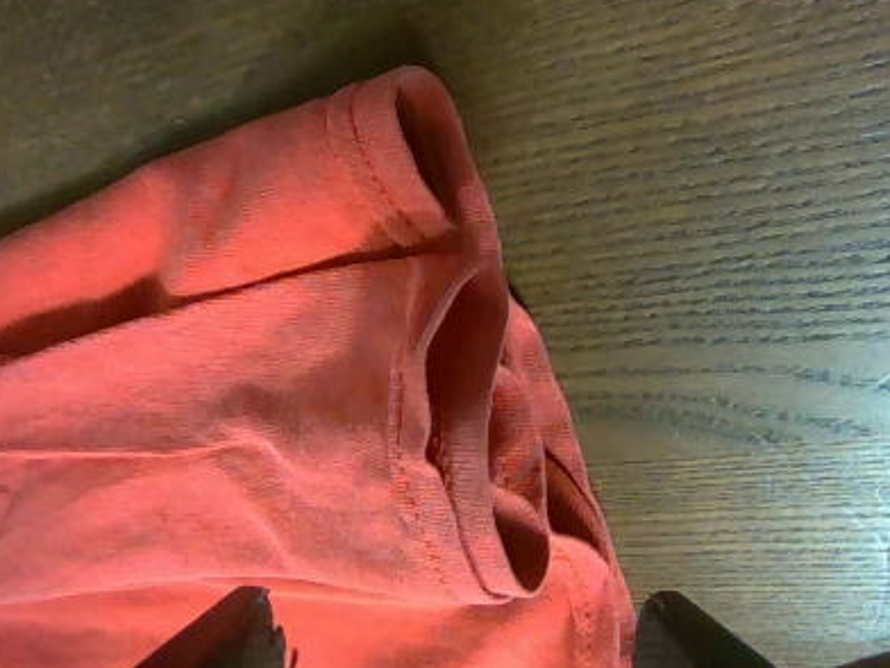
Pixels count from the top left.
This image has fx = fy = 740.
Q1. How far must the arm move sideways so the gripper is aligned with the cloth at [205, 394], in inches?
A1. 2.2 in to the left.

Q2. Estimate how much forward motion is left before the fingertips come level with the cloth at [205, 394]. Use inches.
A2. 2.9 in.

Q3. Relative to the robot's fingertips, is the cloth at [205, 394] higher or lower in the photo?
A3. Higher.

